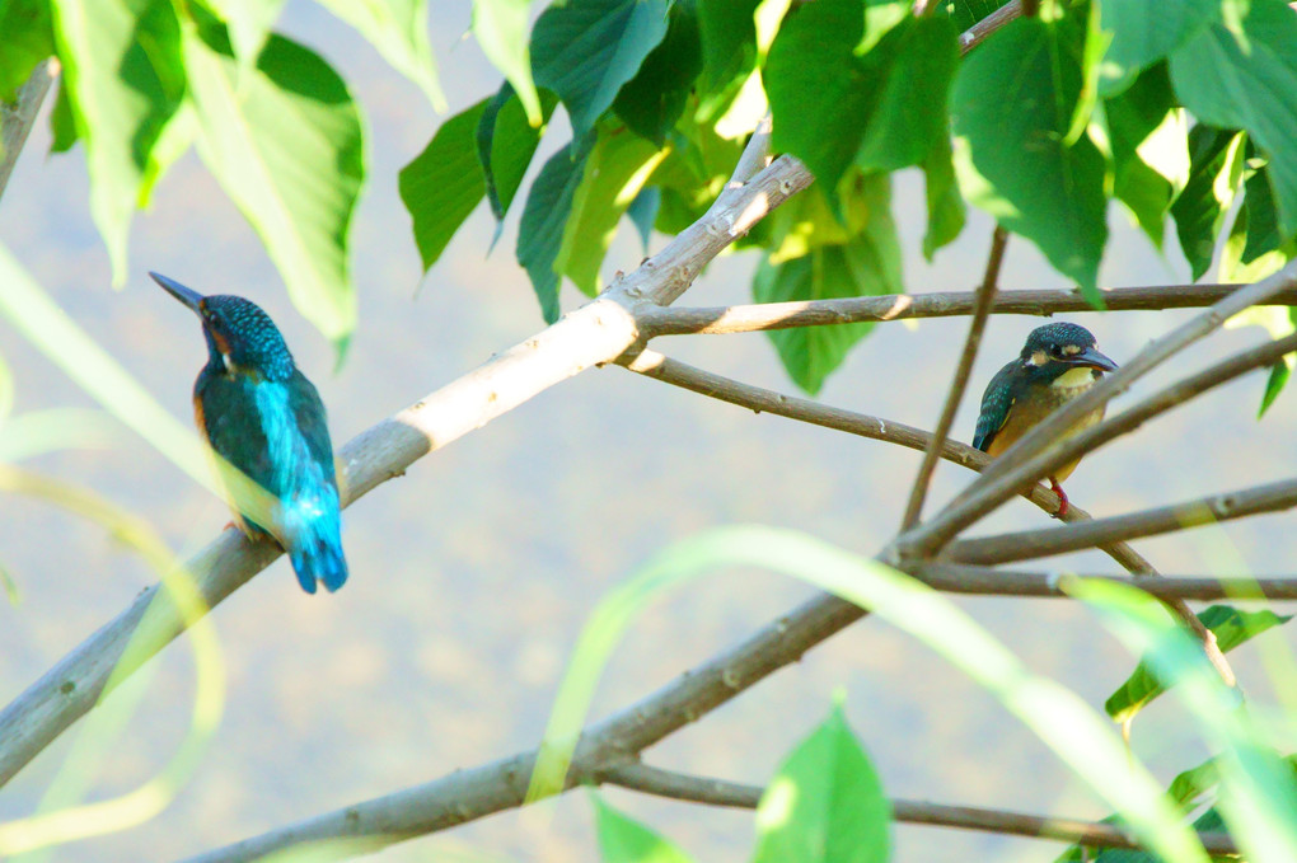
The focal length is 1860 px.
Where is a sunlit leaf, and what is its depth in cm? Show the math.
Position in the image: (285, 162)
Endpoints: (218, 27), (350, 333)
Span in pixels = √((350 - 218)² + (333 - 27)²) = 333 px
Real span ≈ 12.6 cm
Distance from the camera = focal length · real span / span in pixels = 1860 · 12.6 / 333 = 70.4 cm
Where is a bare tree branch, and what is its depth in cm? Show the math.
Position in the image: (925, 310)
Endpoints: (640, 320), (1293, 289)
Span in pixels = √((1293 - 640)² + (320 - 289)²) = 654 px
Real span ≈ 35.7 cm
Distance from the camera = focal length · real span / span in pixels = 1860 · 35.7 / 654 = 101.5 cm
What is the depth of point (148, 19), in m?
0.702
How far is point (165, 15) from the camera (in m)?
0.705
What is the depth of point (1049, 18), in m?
0.790
